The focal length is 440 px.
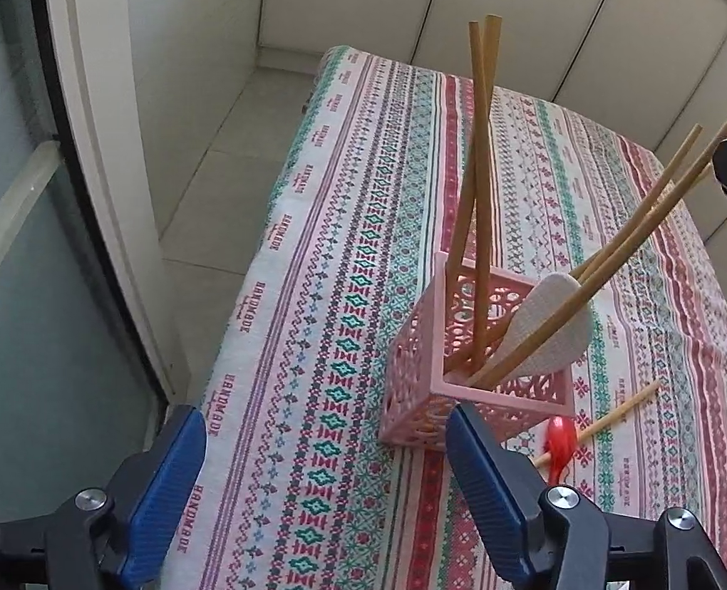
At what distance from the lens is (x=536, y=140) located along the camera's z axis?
0.532m

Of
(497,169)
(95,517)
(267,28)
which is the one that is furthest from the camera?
(267,28)

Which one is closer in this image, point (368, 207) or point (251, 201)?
point (368, 207)

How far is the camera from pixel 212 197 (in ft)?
2.523

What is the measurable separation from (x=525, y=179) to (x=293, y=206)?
10.91 inches

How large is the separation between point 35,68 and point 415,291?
0.286m

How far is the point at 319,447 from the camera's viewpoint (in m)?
0.251

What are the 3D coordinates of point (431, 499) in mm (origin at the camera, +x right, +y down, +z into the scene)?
(44, 126, 249)

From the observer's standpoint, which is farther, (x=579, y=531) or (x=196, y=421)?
(x=196, y=421)

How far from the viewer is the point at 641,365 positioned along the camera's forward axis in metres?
0.353

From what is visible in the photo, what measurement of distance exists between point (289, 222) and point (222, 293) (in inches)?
14.51

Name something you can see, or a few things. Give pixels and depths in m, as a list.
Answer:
- table [297, 581]: 0.204 m
- red spoon [561, 439]: 0.283 m
- white spoon [535, 301]: 0.203 m
- pink lattice basket [468, 368]: 0.242 m

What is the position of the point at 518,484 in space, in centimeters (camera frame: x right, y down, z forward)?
(3.2, 3.9, 8.0)

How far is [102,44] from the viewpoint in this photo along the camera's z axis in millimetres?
173

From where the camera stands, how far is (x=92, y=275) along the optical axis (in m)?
0.256

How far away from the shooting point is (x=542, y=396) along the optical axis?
8.35 inches

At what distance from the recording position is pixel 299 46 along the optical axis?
998 millimetres

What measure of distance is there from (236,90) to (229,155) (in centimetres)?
22.6
